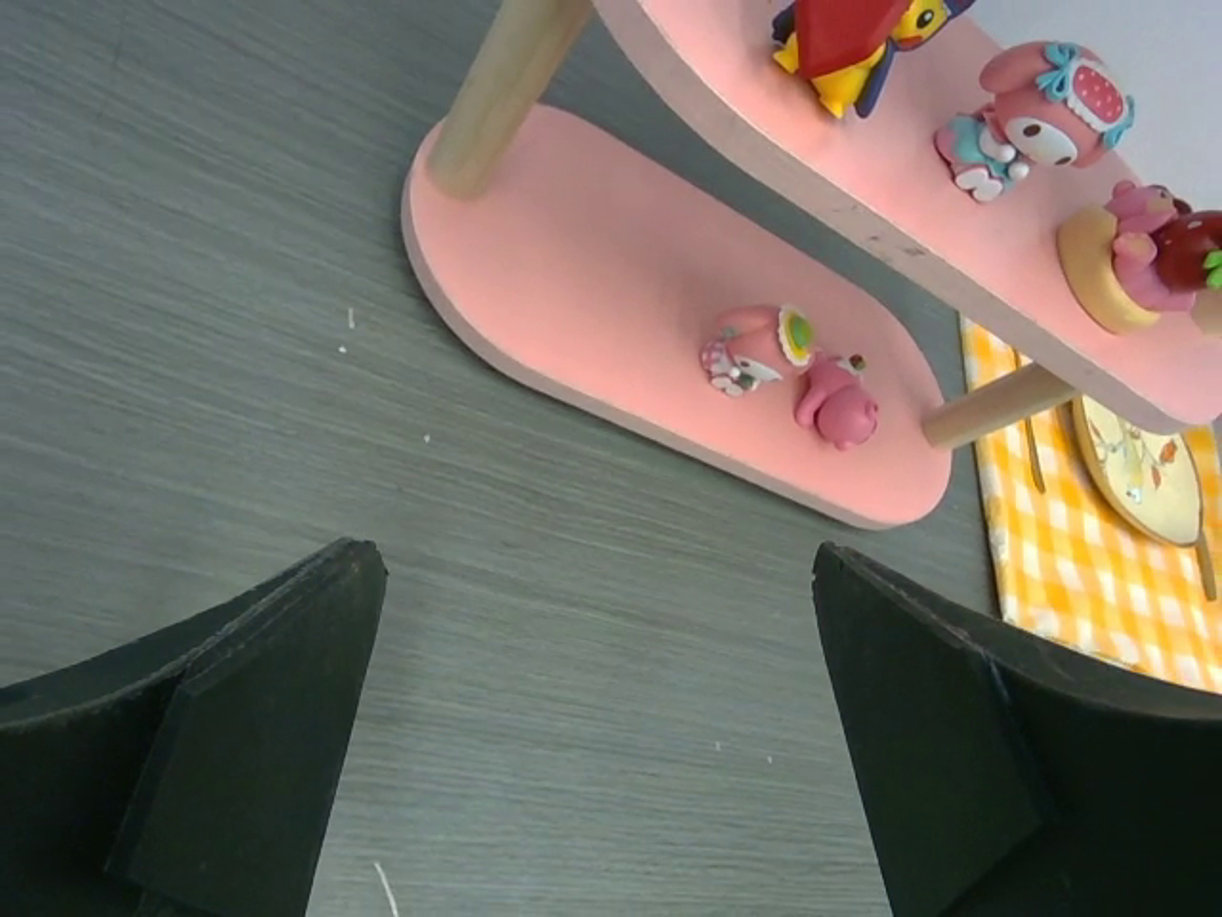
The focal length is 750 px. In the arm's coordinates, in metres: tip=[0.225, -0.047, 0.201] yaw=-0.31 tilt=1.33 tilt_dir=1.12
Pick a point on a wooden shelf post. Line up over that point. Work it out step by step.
Wooden shelf post: at (531, 33)
Spot straight below the gripper: (356, 675)
Gap right in the picture ~ 0.002 m
Gap up in the picture ~ 0.223 m
Picture right, in the arm's axes = (cos(yaw), sin(yaw)) = (cos(-0.31), sin(-0.31)) = (0.952, -0.305)
Picture up, in the arm's axes = (-sin(yaw), cos(yaw)) = (0.305, 0.952)
Move = gap right * picture right + gap up * picture up = 0.002 * (0.952, -0.305) + 0.223 * (0.305, 0.952) = (0.070, 0.212) m
Target = tip + move = (0.225, -0.047) + (0.070, 0.212) = (0.295, 0.165) m
Distance to move = sqrt(0.070**2 + 0.212**2) = 0.223 m
Lined up already (within 0.02 m)? 0.223 >= 0.02, so no
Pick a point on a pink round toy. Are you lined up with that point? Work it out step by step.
Pink round toy: at (1058, 109)
Spot straight below the gripper: (356, 675)
Gap right in the picture ~ 0.151 m
Gap up in the picture ~ 0.166 m
Picture right, in the arm's axes = (cos(yaw), sin(yaw)) = (cos(-0.31), sin(-0.31)) = (0.952, -0.305)
Picture up, in the arm's axes = (-sin(yaw), cos(yaw)) = (0.305, 0.952)
Move = gap right * picture right + gap up * picture up = 0.151 * (0.952, -0.305) + 0.166 * (0.305, 0.952) = (0.194, 0.112) m
Target = tip + move = (0.225, -0.047) + (0.194, 0.112) = (0.419, 0.065) m
Distance to move = sqrt(0.194**2 + 0.112**2) = 0.224 m
Lined up (within 0.02 m)? 0.224 >= 0.02, so no
